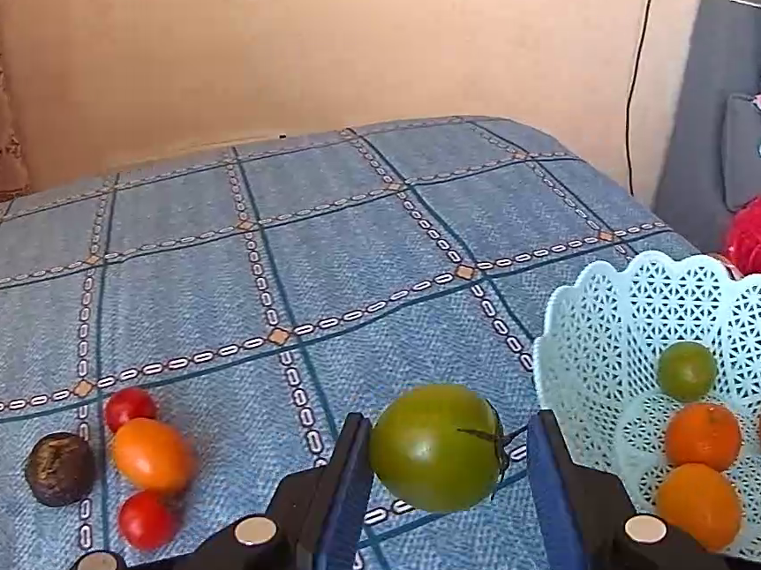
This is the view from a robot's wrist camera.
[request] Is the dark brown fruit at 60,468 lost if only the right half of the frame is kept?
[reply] Yes.
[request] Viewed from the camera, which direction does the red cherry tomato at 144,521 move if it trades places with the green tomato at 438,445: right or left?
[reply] Right.
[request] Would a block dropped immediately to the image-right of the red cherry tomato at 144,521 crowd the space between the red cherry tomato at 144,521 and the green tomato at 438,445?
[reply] Yes.
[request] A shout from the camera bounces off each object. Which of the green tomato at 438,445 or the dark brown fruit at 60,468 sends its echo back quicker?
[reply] The green tomato.
